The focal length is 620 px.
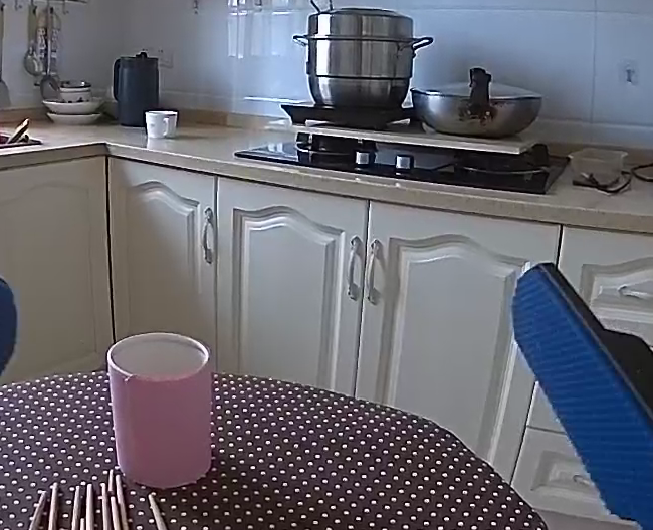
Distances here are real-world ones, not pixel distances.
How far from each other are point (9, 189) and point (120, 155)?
0.342 m

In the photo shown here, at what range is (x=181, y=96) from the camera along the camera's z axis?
7.323 feet

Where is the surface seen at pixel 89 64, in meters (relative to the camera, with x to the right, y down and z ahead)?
(-0.903, -0.739, 2.146)

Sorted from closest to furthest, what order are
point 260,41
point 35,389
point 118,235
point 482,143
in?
point 35,389 → point 482,143 → point 118,235 → point 260,41

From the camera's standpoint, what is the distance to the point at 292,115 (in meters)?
1.503

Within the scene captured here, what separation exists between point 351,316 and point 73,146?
0.857 meters

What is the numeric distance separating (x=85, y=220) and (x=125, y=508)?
52.62 inches

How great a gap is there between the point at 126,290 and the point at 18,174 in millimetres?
495

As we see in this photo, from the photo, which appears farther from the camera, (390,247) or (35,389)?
(390,247)

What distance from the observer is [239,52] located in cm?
204.5

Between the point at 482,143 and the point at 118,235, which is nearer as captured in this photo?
the point at 482,143

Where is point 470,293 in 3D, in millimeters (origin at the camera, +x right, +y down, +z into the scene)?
(289, 66, 1235)

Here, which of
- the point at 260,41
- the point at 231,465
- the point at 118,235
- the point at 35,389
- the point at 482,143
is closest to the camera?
the point at 231,465

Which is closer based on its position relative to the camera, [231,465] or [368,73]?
[231,465]

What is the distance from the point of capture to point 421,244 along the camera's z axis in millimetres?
1257

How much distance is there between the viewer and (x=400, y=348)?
1352mm

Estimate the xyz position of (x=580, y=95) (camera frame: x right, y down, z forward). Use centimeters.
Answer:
(69.3, -41.8, 153.1)

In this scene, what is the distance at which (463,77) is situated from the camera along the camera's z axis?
5.503 feet

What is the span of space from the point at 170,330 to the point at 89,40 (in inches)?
47.25

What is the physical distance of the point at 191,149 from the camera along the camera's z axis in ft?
5.340

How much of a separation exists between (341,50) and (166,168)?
54.1 cm

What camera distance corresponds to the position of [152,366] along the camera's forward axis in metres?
0.500

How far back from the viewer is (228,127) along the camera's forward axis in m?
2.056
